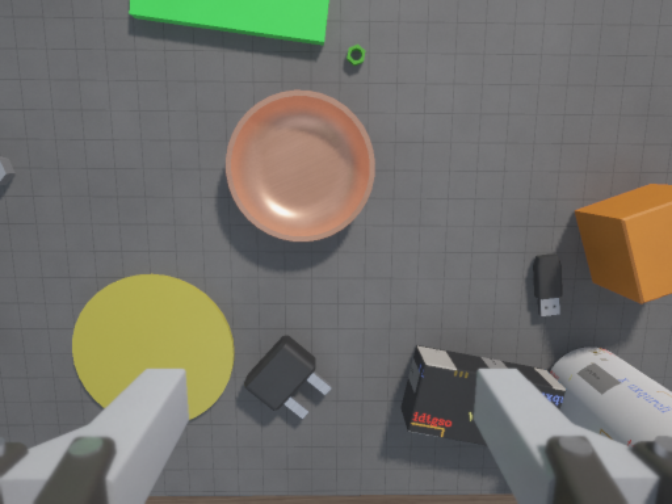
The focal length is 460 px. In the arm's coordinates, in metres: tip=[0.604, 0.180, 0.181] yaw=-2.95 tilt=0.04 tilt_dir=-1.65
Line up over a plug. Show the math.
Plug: at (285, 376)
Spot straight below the gripper: (329, 248)
Error right in the picture ≈ -0.028 m
Error up in the picture ≈ -0.076 m
Picture right, in the arm's axes = (cos(yaw), sin(yaw)) = (cos(-2.95), sin(-2.95)) = (-0.982, -0.190)
Picture up, in the arm's axes = (-sin(yaw), cos(yaw)) = (0.190, -0.982)
Move = error right · picture right + error up · picture up = -0.028 · (-0.982, -0.190) + (-0.076) · (0.190, -0.982) = (0.013, 0.080) m
Goal = tip + move = (0.604, 0.180) + (0.013, 0.080) = (0.617, 0.260) m
Distance to move = √(0.013² + 0.080²) = 0.081 m
Already lined up (within 0.02 m)? 0.081 ≥ 0.02, so no
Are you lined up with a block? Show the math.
Block: at (630, 242)
Spot straight below the gripper: (329, 248)
Error right in the picture ≈ 0.157 m
Error up in the picture ≈ 0.011 m
Picture right, in the arm's axes = (cos(yaw), sin(yaw)) = (cos(-2.95), sin(-2.95)) = (-0.982, -0.190)
Picture up, in the arm's axes = (-sin(yaw), cos(yaw)) = (0.190, -0.982)
Move = error right · picture right + error up · picture up = 0.157 · (-0.982, -0.190) + 0.011 · (0.190, -0.982) = (-0.152, -0.041) m
Goal = tip + move = (0.604, 0.180) + (-0.152, -0.041) = (0.452, 0.139) m
Distance to move = √((-0.152)² + (-0.041)²) = 0.157 m
Lined up (within 0.02 m)? 0.157 ≥ 0.02, so no
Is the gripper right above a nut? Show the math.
Nut: at (358, 49)
Spot straight below the gripper: (329, 248)
Error right in the picture ≈ 0.017 m
Error up in the picture ≈ 0.116 m
Picture right, in the arm's axes = (cos(yaw), sin(yaw)) = (cos(-2.95), sin(-2.95)) = (-0.982, -0.190)
Picture up, in the arm's axes = (-sin(yaw), cos(yaw)) = (0.190, -0.982)
Move = error right · picture right + error up · picture up = 0.017 · (-0.982, -0.190) + 0.116 · (0.190, -0.982) = (0.005, -0.117) m
Goal = tip + move = (0.604, 0.180) + (0.005, -0.117) = (0.609, 0.063) m
Distance to move = √(0.005² + (-0.117)²) = 0.117 m
Lined up (within 0.02 m)? 0.117 ≥ 0.02, so no
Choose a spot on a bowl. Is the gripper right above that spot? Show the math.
Bowl: at (299, 166)
Spot straight below the gripper: (329, 248)
Error right in the picture ≈ -0.018 m
Error up in the picture ≈ 0.050 m
Picture right, in the arm's axes = (cos(yaw), sin(yaw)) = (cos(-2.95), sin(-2.95)) = (-0.982, -0.190)
Picture up, in the arm's axes = (-sin(yaw), cos(yaw)) = (0.190, -0.982)
Move = error right · picture right + error up · picture up = -0.018 · (-0.982, -0.190) + 0.050 · (0.190, -0.982) = (0.027, -0.046) m
Goal = tip + move = (0.604, 0.180) + (0.027, -0.046) = (0.631, 0.134) m
Distance to move = √(0.027² + (-0.046)²) = 0.053 m
Lined up (within 0.02 m)? 0.053 ≥ 0.02, so no
